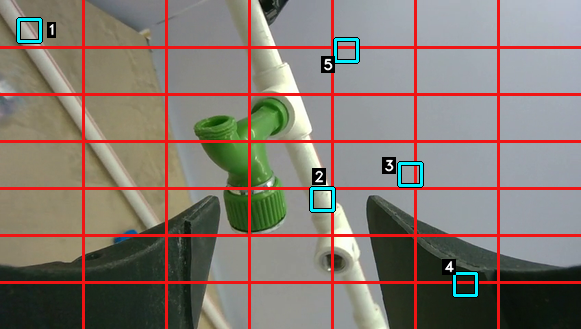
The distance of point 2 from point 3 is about 394 millimetres.
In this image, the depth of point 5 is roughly 654 millimetres.
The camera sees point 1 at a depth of 441 millimetres.
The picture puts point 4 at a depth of 63 millimetres.
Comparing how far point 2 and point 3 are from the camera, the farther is point 3.
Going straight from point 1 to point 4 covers 622 millimetres.
